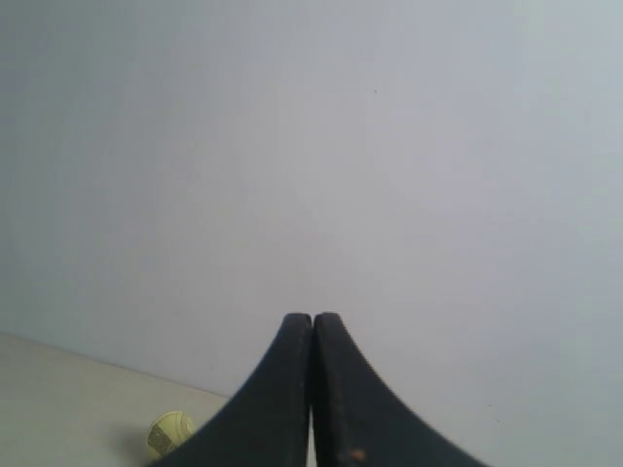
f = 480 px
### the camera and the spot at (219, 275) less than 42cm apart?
no

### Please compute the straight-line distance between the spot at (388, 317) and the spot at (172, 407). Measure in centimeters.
37.5cm

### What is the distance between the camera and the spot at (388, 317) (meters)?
0.724m

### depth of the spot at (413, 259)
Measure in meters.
0.702m

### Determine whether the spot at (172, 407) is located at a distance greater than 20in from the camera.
yes

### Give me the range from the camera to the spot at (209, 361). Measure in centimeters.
82.6cm

